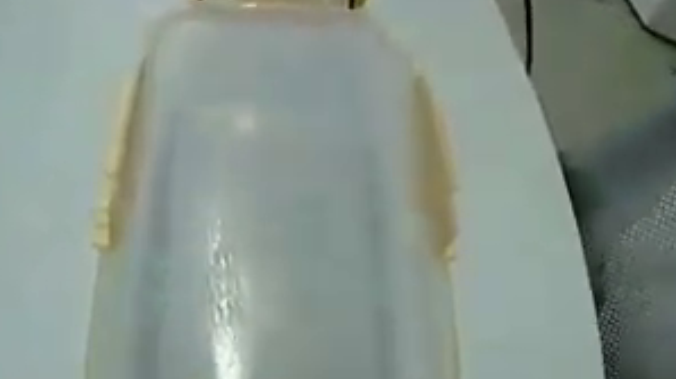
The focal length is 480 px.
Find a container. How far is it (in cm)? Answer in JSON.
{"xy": [275, 348], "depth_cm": 18.0}
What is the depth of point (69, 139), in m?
0.232
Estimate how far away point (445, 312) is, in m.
0.205
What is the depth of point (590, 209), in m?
0.251
